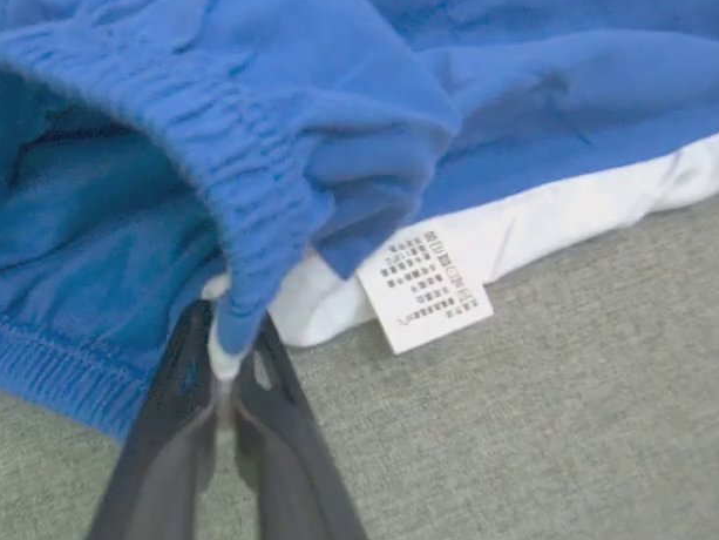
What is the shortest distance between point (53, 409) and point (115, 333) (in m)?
0.02

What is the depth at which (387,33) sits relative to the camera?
113 mm

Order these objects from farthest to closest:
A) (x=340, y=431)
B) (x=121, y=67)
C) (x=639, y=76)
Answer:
1. (x=639, y=76)
2. (x=340, y=431)
3. (x=121, y=67)

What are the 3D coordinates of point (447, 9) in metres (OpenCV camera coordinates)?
(0.022, -0.070, 0.164)

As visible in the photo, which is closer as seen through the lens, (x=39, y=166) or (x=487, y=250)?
(x=39, y=166)

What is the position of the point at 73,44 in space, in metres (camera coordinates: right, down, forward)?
(-0.047, -0.038, 0.088)

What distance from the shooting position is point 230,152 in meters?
0.09

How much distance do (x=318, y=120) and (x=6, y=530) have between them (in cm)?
11.0

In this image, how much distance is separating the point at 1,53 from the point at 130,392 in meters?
0.07

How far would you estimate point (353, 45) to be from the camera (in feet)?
0.36

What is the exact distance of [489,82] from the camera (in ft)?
0.47

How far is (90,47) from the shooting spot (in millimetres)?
88

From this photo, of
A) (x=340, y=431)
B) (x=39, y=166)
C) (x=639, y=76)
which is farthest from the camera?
(x=639, y=76)

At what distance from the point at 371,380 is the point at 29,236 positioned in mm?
87

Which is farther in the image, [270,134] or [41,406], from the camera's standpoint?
[41,406]

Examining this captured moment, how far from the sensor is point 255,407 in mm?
80

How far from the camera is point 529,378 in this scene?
0.514 ft

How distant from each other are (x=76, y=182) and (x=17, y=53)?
0.04 meters

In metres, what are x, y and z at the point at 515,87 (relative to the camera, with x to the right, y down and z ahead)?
(0.035, -0.043, 0.148)

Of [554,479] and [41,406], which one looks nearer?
[41,406]

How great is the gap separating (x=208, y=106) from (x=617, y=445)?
0.430 feet

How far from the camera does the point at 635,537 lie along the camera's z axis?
0.16m

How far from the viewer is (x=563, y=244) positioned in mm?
164
